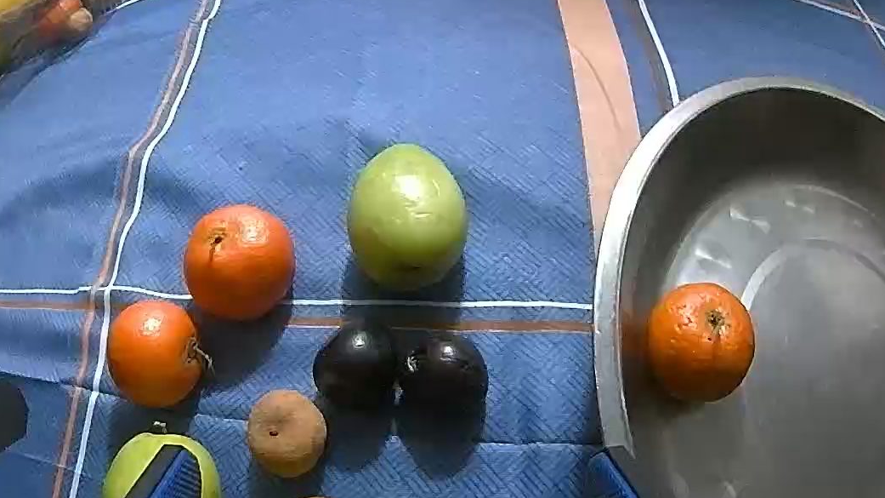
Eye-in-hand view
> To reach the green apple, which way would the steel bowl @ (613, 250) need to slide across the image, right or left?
Left.
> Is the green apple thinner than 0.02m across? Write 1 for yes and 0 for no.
0
